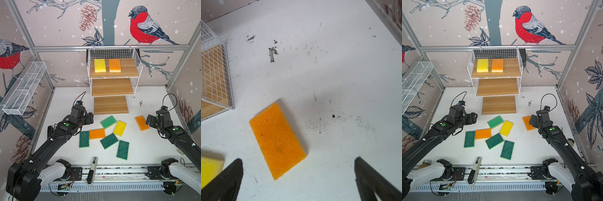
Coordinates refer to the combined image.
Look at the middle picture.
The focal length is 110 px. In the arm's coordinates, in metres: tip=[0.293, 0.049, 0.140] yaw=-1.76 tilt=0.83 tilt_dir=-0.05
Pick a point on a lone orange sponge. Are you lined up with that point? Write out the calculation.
Lone orange sponge: pixel (278, 140)
Spot straight below the gripper: (307, 151)
Offset right in the picture ~ -0.054 m
Offset up in the picture ~ 0.019 m
Picture right, in the arm's axes = (cos(yaw), sin(yaw)) = (cos(-1.76), sin(-1.76)) = (-0.188, -0.982)
Picture up, in the arm's axes = (-sin(yaw), cos(yaw)) = (0.982, -0.188)
Move = offset right * picture right + offset up * picture up = -0.054 * (-0.188, -0.982) + 0.019 * (0.982, -0.188) = (0.029, 0.049) m
New position = tip + move = (0.293, 0.049) + (0.029, 0.049) = (0.322, 0.098) m
Distance to move = sqrt(0.029**2 + 0.049**2) = 0.057 m
Lined up (within 0.02 m)? 0.057 >= 0.02, so no
